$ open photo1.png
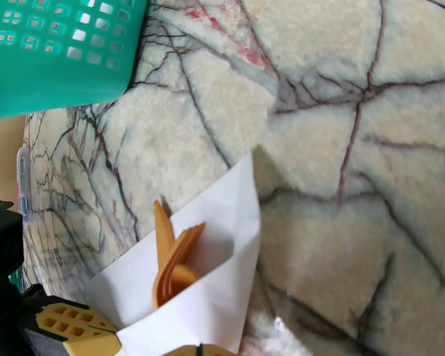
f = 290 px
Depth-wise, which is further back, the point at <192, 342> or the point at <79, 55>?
point at <79, 55>

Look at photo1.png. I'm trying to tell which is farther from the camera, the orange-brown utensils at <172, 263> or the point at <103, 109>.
point at <103, 109>

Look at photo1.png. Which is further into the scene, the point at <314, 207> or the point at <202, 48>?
point at <202, 48>

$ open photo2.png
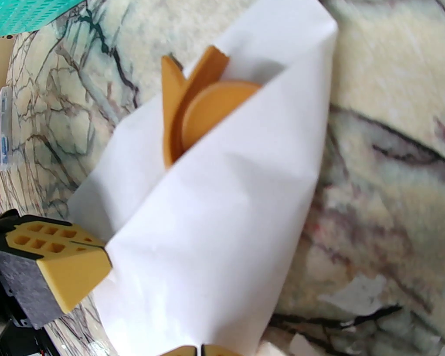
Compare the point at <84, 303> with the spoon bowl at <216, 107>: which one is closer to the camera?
spoon bowl at <216, 107>

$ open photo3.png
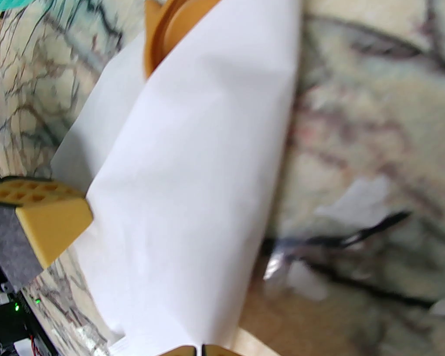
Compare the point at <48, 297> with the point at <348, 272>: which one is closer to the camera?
point at <348, 272>

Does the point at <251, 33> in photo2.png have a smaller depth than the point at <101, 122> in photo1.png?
yes

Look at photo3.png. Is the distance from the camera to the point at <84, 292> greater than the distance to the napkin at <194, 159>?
yes

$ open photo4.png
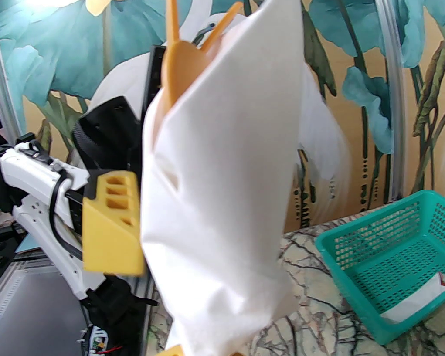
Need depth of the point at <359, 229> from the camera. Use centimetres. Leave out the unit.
52.9

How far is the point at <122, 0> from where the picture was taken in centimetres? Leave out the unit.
54.1

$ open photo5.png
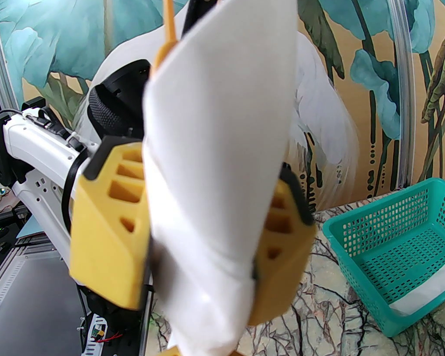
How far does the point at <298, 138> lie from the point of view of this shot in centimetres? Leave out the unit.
69.1

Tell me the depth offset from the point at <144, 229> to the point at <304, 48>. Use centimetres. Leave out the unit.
53.0

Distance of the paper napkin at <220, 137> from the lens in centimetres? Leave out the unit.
5.3

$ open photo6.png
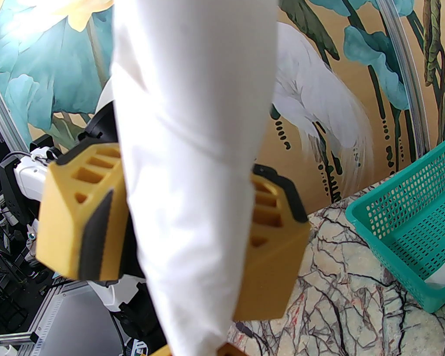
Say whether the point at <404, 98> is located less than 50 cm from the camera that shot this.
no

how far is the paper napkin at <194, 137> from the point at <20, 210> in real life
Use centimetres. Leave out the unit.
40.6

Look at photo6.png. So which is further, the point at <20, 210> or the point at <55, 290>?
point at <55, 290>

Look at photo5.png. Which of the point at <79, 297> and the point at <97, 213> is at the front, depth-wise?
point at <97, 213>

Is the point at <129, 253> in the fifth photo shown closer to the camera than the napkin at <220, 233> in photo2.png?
yes

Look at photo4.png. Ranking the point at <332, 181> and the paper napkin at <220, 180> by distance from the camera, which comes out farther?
point at <332, 181>

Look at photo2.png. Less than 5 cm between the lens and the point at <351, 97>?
no

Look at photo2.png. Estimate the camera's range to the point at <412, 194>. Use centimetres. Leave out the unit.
6.6

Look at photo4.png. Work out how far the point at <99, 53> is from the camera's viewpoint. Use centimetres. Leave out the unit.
58.3

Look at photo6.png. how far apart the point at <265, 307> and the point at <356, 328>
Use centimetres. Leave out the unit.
39.3

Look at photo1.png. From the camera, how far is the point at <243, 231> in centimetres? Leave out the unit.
11.3

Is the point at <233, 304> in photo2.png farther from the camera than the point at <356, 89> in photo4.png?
no

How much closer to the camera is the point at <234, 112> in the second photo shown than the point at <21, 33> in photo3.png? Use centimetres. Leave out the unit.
16.2

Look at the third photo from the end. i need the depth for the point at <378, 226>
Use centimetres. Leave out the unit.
53.5

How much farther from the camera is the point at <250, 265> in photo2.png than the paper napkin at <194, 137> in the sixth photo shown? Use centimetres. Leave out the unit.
2.9

